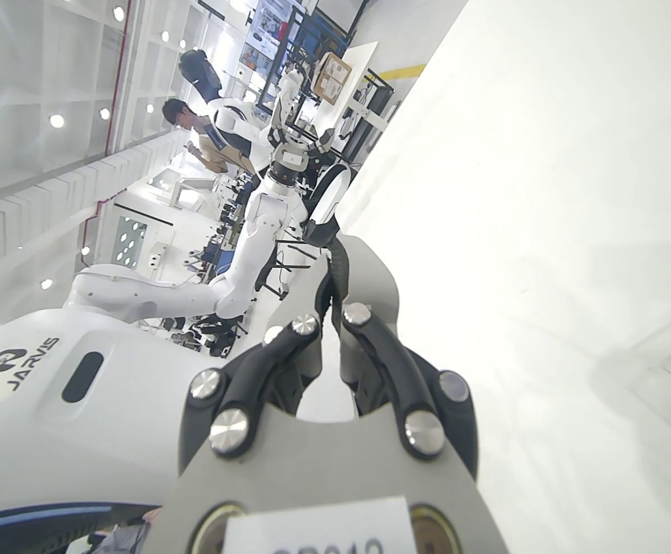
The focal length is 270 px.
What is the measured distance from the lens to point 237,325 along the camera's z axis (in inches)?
171.42

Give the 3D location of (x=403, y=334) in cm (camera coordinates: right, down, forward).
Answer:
(10.2, 8.1, 37.1)

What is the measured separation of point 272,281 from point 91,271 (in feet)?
10.345

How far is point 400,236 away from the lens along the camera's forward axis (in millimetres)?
451

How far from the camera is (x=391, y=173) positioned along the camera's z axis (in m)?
0.541

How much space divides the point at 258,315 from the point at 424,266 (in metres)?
3.691

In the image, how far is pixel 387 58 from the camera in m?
2.508

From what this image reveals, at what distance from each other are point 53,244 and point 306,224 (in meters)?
4.846

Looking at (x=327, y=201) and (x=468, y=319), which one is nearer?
(x=468, y=319)

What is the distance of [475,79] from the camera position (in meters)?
0.404

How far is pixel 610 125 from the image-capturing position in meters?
0.228

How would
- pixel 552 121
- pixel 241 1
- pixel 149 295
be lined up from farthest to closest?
1. pixel 241 1
2. pixel 149 295
3. pixel 552 121

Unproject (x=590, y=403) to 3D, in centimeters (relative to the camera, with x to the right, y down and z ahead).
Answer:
(19.2, 9.4, 19.5)

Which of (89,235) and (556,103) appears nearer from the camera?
(556,103)

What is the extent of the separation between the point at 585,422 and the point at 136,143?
22.045ft

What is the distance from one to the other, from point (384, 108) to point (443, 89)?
7.210 feet

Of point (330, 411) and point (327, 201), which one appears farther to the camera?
point (327, 201)

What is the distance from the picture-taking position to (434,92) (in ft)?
1.643

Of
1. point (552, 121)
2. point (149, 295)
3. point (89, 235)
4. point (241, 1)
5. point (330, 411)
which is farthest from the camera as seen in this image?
point (89, 235)

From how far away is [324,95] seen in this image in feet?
4.980

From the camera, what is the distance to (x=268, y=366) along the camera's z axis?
75 millimetres

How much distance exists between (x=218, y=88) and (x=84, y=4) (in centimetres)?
367.3

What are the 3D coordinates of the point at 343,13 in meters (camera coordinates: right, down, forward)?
(0.142, -4.300, 3.749)
